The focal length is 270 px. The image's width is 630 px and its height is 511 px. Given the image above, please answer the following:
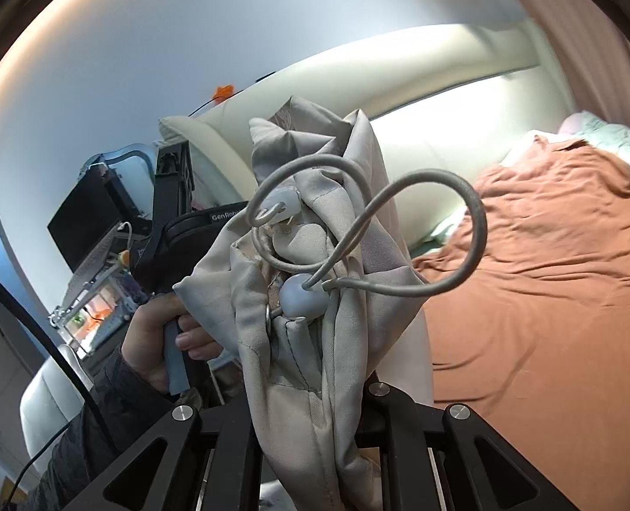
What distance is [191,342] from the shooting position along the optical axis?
0.602ft

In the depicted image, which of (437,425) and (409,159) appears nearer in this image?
(437,425)

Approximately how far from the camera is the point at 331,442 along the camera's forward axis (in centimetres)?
6.4

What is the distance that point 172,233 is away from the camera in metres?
0.16

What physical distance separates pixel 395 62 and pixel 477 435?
33.39 inches

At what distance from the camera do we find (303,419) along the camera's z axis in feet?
0.22

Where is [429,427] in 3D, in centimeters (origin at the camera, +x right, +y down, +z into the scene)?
(3.2, 4.8, 6.0)

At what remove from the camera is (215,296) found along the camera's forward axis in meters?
0.09

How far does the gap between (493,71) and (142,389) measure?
1157 mm

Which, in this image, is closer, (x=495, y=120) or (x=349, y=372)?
(x=349, y=372)

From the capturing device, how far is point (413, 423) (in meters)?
0.06

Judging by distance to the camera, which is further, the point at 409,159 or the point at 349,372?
the point at 409,159

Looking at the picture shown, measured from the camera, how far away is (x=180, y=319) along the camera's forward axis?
0.607ft

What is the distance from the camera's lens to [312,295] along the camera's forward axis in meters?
0.08

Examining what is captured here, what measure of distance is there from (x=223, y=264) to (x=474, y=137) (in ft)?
2.72

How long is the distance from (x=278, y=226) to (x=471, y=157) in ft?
2.53

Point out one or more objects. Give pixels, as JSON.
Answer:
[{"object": "open rust bedsheet", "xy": [560, 280]}]

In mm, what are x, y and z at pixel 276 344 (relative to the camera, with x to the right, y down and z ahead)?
(-12, 27, 80)
